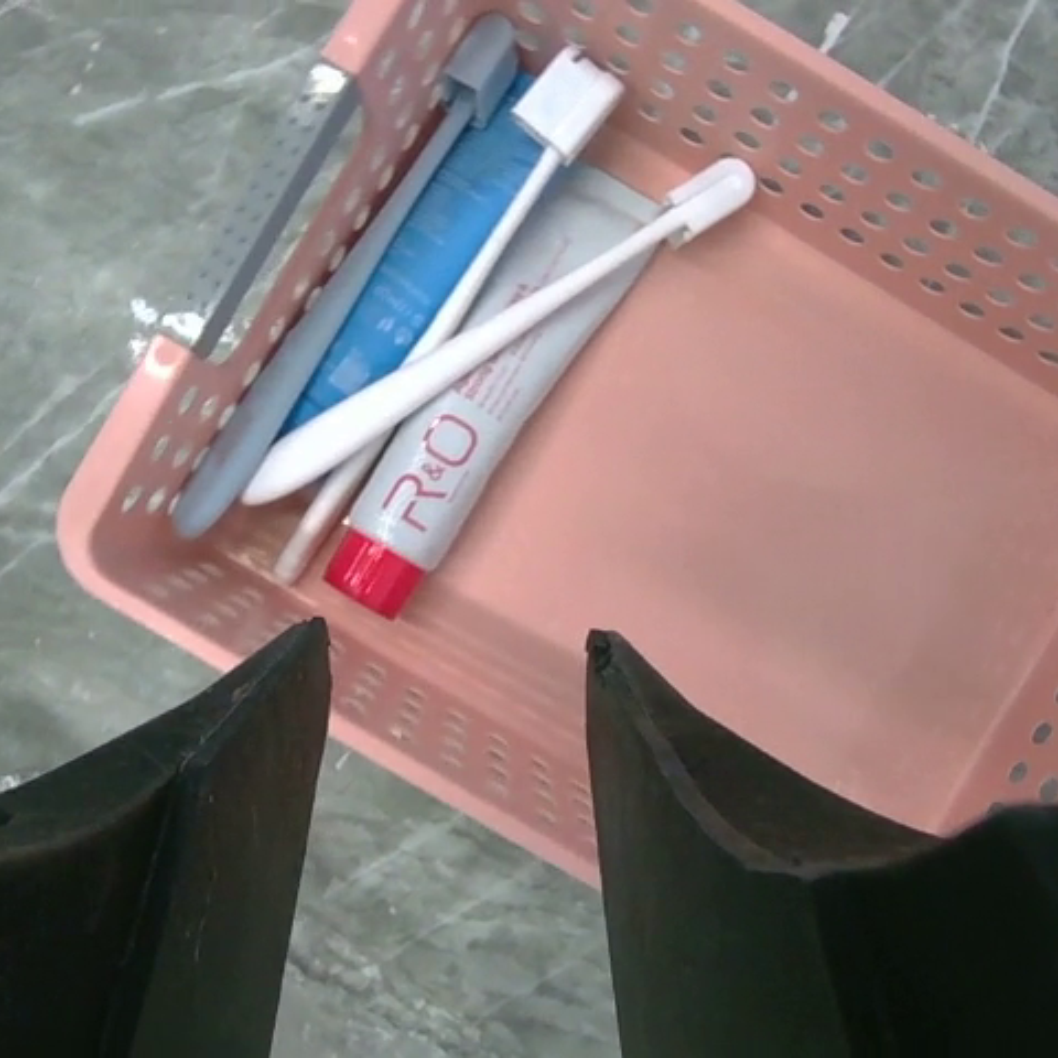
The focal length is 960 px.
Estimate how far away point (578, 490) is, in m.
0.32
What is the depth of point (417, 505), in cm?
28.9
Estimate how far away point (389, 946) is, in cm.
32.5
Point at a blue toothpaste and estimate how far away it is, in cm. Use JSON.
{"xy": [494, 155], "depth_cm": 30.0}
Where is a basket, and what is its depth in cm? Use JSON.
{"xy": [922, 463], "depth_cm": 32.2}
